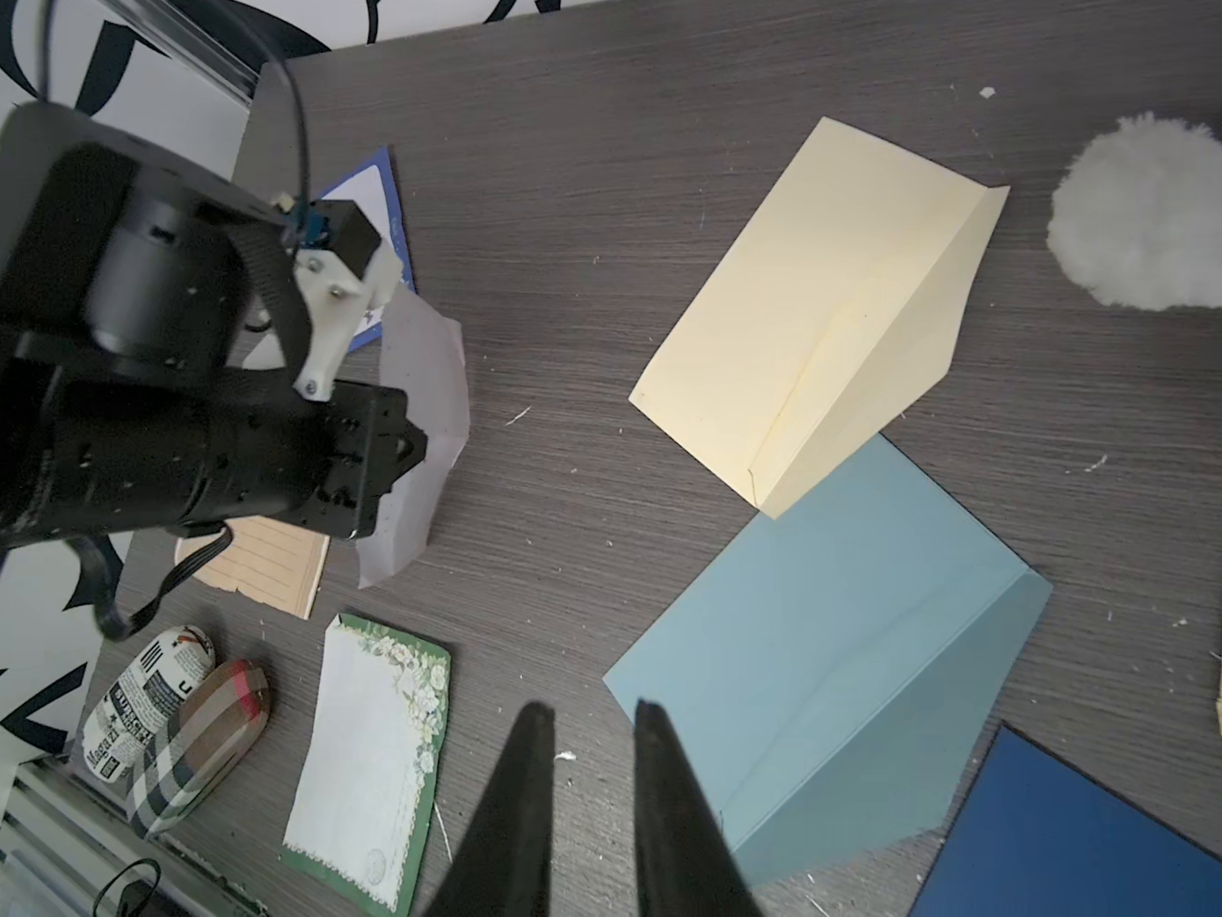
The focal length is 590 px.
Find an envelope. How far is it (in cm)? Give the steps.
Pixel: (813, 336)
Opposite edges: (719, 477), (939, 166)
Apparent size = √((939 - 719)² + (477 - 166)²) = 381 px
True size ≈ 21.9 cm
Depth = focal length · true size / apparent size = 590 · 21.9 / 381 = 33.9 cm
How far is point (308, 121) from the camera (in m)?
0.612
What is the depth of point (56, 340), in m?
0.166
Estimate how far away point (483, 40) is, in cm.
53.7
